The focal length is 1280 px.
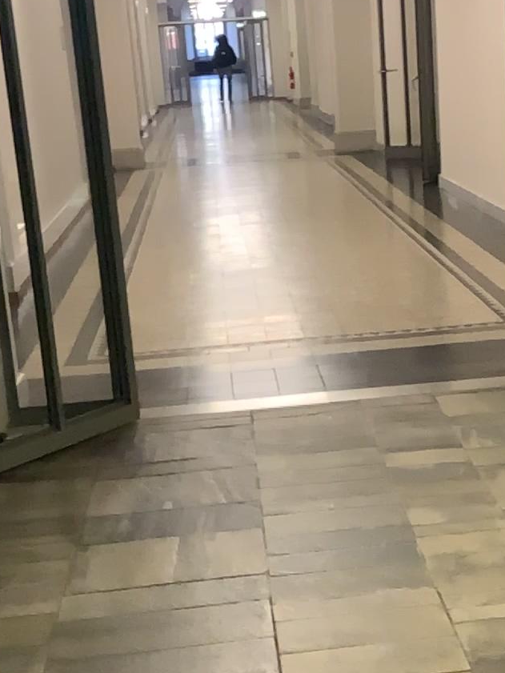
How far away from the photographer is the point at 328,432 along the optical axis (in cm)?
481

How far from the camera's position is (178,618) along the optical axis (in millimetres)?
3394

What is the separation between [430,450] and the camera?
454 centimetres

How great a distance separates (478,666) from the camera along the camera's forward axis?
9.83ft

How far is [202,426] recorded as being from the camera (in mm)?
5000

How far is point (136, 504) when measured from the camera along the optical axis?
4.26 meters
